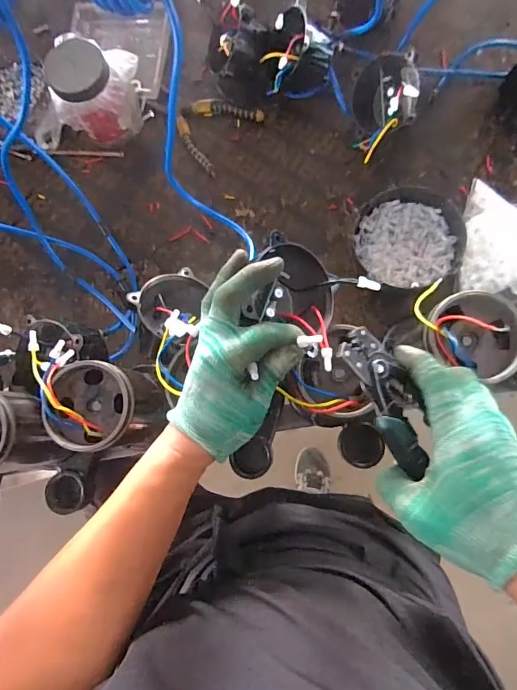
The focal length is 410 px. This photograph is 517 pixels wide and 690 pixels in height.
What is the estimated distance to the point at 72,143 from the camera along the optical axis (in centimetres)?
65.8

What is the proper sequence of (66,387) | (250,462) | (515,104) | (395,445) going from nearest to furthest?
(395,445) → (66,387) → (250,462) → (515,104)

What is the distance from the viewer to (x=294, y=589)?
0.32m

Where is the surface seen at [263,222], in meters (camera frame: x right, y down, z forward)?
(0.008, -0.183, 0.613)

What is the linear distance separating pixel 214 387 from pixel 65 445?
0.617ft

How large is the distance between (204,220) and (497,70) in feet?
1.56

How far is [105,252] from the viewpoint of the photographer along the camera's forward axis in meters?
0.61

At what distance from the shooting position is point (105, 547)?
30.3cm

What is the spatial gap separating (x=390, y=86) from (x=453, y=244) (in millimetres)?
238

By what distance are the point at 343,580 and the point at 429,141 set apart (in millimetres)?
591

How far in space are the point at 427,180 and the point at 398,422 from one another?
439mm

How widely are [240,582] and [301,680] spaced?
0.328 ft

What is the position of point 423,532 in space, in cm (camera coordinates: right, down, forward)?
(11.4, 12.9, 28.2)

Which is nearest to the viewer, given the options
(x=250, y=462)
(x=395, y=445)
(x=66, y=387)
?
(x=395, y=445)

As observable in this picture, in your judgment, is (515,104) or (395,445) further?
(515,104)

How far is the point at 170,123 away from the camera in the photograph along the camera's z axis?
401 millimetres

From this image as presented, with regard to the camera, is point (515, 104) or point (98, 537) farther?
point (515, 104)

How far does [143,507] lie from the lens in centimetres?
31.6

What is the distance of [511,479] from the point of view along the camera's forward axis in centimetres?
27.1

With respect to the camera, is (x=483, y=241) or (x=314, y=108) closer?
(x=483, y=241)

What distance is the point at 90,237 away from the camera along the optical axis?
61.6cm

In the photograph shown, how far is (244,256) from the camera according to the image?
0.36 m

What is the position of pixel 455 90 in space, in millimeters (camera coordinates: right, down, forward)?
(289, -372, 602)
